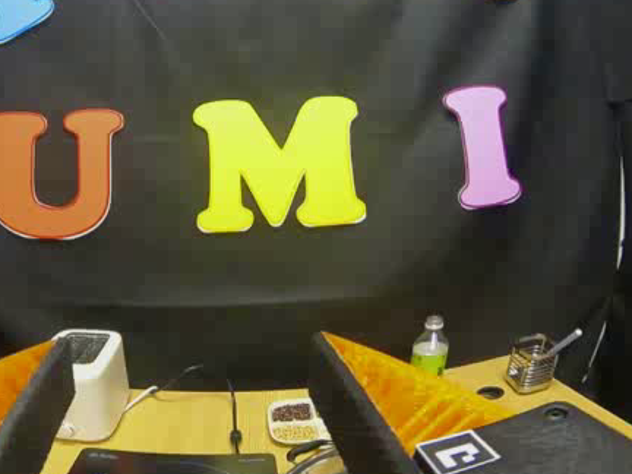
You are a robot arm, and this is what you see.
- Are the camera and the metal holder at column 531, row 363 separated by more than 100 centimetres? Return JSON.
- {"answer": false}
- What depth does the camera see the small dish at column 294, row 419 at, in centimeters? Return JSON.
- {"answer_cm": 73.4}
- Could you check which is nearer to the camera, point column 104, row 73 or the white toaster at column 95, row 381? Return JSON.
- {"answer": "white toaster at column 95, row 381"}
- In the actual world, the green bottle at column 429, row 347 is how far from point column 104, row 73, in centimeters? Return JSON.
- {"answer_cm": 86.0}
